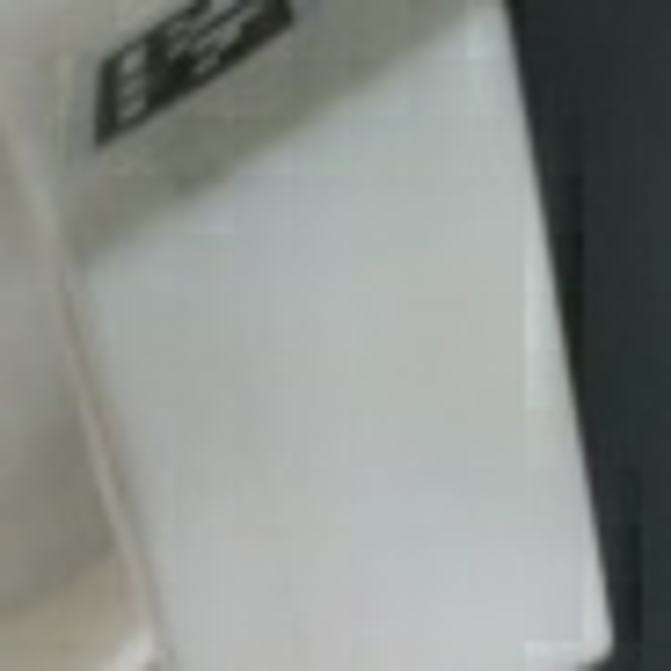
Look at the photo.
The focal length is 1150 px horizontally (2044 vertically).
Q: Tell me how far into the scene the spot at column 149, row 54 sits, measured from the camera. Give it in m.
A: About 0.122 meters.
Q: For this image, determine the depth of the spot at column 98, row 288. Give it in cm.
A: About 8.8 centimeters.
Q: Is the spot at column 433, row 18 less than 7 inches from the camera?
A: Yep.
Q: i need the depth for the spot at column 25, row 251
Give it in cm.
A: About 17.7 centimeters.
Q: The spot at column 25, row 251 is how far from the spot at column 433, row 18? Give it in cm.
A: About 10.2 centimeters.
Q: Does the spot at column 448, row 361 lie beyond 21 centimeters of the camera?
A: Nope.
